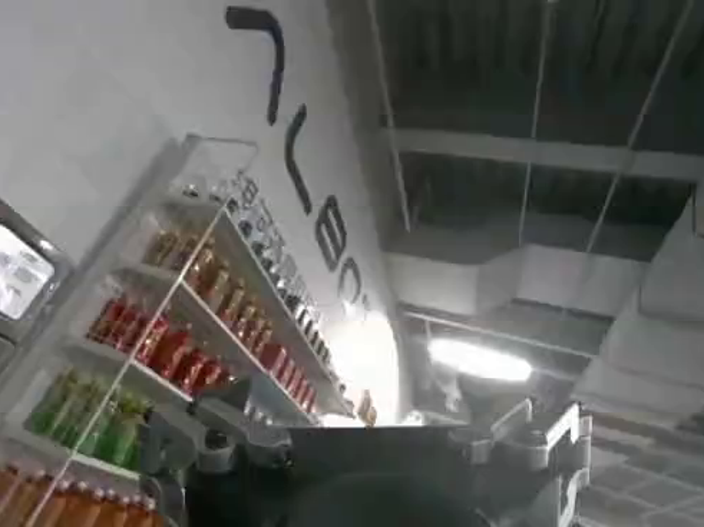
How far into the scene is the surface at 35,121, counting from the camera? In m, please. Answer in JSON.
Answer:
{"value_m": 1.39}
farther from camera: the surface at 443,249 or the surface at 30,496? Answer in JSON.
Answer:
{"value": "surface at 443,249"}
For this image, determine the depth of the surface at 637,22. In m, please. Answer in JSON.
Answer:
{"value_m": 3.42}
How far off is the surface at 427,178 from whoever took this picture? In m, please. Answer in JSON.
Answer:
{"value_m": 5.24}
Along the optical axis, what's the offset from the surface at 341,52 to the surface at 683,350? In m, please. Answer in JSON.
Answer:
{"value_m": 0.95}
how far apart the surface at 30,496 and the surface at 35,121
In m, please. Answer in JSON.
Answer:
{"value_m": 1.11}
